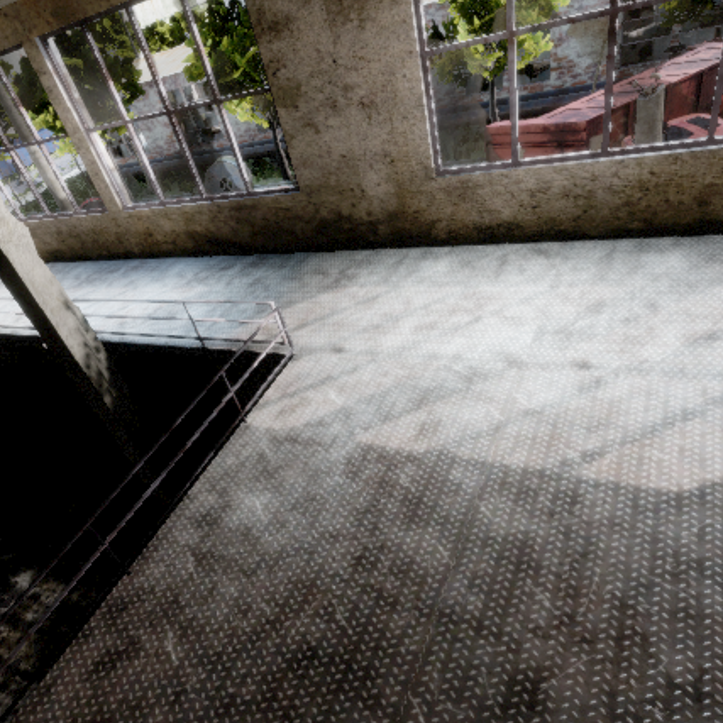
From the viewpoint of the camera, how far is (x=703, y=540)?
3.49 meters

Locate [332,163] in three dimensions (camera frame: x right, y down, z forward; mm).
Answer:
(-417, -2586, 7495)

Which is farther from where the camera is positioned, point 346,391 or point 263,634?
point 346,391

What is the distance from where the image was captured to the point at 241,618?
3.64 meters

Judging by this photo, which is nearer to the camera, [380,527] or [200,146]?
[380,527]

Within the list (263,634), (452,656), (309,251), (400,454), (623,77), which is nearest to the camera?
(452,656)

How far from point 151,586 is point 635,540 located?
3.51 m

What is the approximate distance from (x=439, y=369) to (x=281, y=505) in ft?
6.85

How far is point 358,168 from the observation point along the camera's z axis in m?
7.40

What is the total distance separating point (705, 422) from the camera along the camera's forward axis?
4.26 metres

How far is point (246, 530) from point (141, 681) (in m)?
1.31

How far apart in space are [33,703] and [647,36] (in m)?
38.1

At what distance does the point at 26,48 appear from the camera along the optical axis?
8.27 m

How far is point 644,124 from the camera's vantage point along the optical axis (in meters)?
10.2

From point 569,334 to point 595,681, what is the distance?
3308 millimetres

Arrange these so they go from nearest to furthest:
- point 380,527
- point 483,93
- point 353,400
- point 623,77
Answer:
point 380,527, point 353,400, point 623,77, point 483,93

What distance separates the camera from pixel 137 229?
31.8ft

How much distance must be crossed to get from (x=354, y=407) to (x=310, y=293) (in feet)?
8.56

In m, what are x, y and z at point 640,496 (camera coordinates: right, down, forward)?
(1.91, 0.95, 3.83)

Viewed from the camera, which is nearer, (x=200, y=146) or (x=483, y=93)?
(x=483, y=93)

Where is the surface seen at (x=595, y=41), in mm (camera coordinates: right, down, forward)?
(9269, -12707, 24182)

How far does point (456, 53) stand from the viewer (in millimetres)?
21002

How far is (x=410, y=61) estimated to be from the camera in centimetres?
641
